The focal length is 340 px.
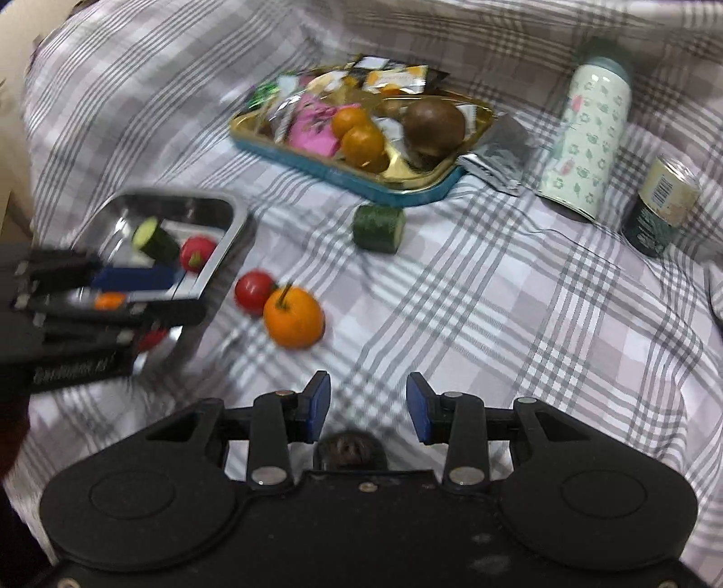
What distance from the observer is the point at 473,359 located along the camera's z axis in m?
0.215

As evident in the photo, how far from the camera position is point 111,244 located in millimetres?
316

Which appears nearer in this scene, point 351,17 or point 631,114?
point 631,114

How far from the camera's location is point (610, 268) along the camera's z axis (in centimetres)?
22.1

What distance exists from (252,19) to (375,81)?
23.6cm

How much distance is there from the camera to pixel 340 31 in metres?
0.391

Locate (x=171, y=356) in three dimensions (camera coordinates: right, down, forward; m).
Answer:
(-0.161, 0.048, 0.234)

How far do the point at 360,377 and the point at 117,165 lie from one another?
45.5 centimetres

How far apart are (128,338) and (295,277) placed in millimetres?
160

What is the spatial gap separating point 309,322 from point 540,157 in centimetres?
29.8

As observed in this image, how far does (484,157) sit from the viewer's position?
282 mm

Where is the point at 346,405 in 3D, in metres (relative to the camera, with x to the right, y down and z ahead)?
(-0.015, 0.070, 0.207)

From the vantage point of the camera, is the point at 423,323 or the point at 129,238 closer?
the point at 423,323

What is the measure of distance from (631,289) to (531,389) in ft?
0.396

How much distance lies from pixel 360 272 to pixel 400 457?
13.6cm

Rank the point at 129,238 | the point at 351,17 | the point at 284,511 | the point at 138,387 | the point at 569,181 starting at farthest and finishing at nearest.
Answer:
the point at 351,17 → the point at 129,238 → the point at 569,181 → the point at 138,387 → the point at 284,511

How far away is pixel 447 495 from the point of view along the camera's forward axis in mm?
52

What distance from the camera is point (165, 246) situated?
27.8cm

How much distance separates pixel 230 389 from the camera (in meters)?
0.219

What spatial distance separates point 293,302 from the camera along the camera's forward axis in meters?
0.216

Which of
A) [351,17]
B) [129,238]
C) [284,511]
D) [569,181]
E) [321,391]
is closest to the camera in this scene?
[284,511]

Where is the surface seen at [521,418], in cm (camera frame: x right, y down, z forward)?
(3.9, 3.2, 7.8)

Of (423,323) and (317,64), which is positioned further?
(317,64)
